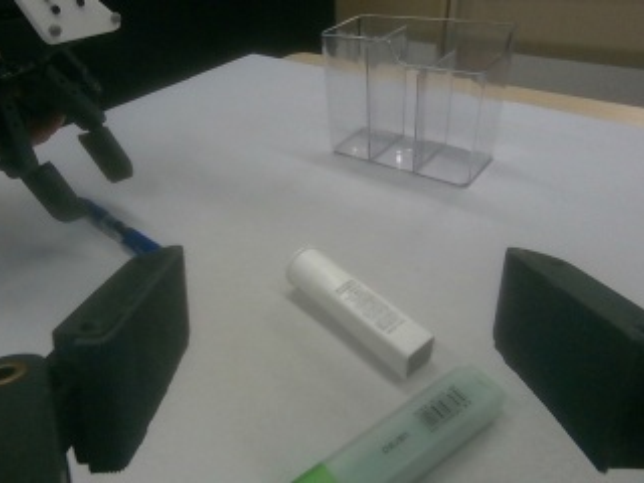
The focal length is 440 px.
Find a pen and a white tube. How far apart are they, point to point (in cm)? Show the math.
Pen: at (121, 234), depth ≈ 31.3 cm
White tube: at (359, 308), depth ≈ 21.7 cm
Gap in the image plane ≈ 16.2 cm
Depth gap = 31.3 - 21.7 = 9.6 cm
Total distance = √(gap in the image plane² + depth gap²) = √(16.2² + 9.6²) = 18.8 cm
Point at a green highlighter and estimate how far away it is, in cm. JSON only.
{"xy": [409, 427], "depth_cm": 17.2}
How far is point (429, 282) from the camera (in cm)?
25.7
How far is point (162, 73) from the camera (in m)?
1.034
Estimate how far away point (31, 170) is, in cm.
26.5
